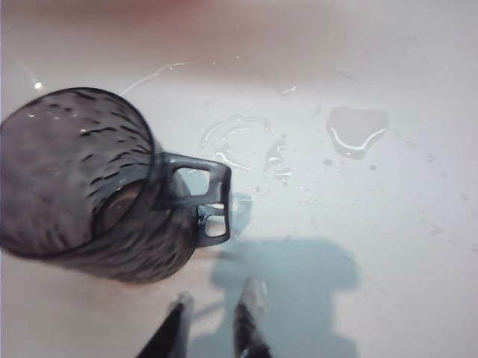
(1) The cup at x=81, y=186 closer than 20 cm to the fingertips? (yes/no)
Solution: Yes
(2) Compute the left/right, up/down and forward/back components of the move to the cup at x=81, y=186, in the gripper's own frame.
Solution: 8.4 cm to the left; 2.3 cm down; 9.7 cm forward
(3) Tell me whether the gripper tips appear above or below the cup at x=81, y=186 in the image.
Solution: Below
